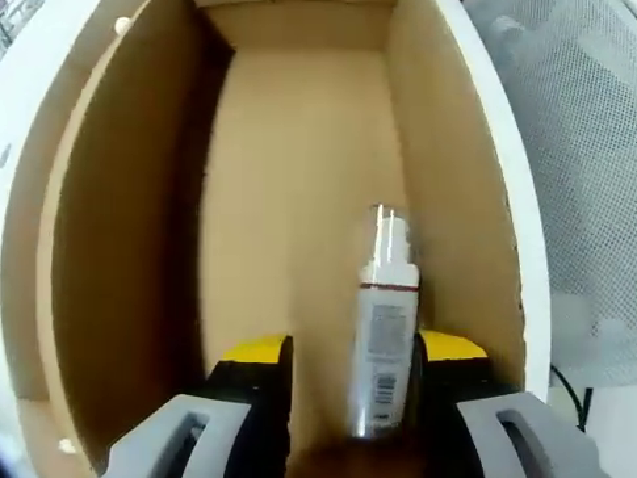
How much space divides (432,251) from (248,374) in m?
0.098

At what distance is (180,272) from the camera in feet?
0.476

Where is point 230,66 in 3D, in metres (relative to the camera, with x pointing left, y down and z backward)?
(0.072, -0.129, -0.176)

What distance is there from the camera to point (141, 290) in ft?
0.380

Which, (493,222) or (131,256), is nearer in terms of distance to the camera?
(493,222)

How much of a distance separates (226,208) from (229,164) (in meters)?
0.028

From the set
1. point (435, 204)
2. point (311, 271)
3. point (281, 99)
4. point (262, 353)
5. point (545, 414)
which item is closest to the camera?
point (545, 414)

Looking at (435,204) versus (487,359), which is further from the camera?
(435,204)

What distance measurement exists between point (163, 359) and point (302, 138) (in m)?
0.153

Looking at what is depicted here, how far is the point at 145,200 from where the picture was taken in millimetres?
123

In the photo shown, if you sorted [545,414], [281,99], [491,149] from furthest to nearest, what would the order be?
[281,99]
[491,149]
[545,414]

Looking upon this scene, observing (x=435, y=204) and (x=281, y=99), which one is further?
(x=281, y=99)

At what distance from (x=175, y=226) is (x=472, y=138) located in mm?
156

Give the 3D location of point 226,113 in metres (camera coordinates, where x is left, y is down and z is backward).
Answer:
(0.065, -0.083, -0.167)

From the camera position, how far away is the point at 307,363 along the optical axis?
13.9cm

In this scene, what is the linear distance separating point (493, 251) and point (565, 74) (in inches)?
9.75

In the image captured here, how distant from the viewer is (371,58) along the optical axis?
18.0cm

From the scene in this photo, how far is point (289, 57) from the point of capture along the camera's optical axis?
0.588 ft

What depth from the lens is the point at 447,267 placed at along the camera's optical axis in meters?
0.112

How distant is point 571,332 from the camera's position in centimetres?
13.8

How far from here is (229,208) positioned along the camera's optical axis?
0.508 ft

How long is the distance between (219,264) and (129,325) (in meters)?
0.063

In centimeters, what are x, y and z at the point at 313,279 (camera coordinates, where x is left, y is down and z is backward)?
(0.3, 2.1, -14.8)
